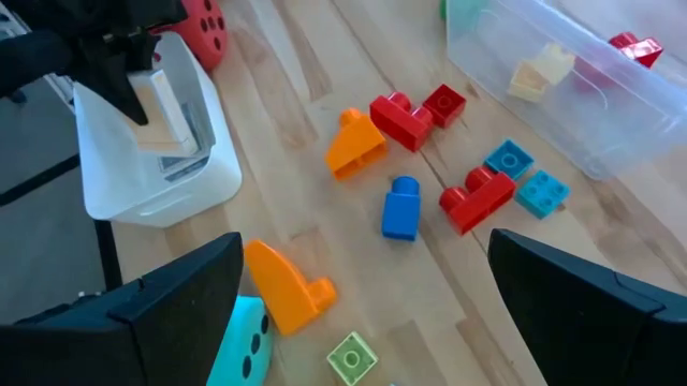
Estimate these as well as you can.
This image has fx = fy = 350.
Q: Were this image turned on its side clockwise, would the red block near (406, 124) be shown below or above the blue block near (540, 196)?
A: Above
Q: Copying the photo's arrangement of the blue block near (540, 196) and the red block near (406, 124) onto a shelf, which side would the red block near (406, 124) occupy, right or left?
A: Left
